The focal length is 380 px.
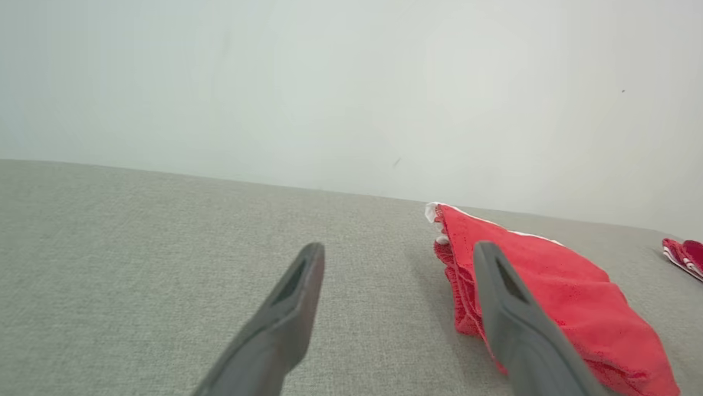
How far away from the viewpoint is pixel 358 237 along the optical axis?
336mm

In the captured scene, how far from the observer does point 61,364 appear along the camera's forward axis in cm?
18.9

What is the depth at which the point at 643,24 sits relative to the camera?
53.8cm

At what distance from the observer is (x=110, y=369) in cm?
19.0

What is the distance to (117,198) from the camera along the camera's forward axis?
0.34 metres

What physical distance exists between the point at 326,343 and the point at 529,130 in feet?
1.70

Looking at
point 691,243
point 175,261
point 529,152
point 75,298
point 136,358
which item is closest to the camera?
point 136,358

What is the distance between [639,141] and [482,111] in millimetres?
321

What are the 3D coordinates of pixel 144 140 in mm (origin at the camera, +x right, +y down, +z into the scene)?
(-280, -77, 541)

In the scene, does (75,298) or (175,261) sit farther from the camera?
(175,261)

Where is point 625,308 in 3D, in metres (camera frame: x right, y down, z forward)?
(0.186, 0.075, 0.230)

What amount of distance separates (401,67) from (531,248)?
0.35 m

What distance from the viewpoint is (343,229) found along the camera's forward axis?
0.35m

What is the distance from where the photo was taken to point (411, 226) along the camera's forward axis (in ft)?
1.25

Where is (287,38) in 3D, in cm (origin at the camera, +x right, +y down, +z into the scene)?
(-8.1, -20.6, 50.6)

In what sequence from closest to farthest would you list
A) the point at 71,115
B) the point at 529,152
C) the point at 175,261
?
the point at 175,261 < the point at 71,115 < the point at 529,152

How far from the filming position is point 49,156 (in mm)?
538

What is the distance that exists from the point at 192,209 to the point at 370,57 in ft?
1.05

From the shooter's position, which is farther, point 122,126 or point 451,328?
point 122,126

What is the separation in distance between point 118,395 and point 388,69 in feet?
1.56

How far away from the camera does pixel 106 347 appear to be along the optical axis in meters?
0.20

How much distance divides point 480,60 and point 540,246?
35.5 cm

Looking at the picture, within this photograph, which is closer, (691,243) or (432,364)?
(432,364)
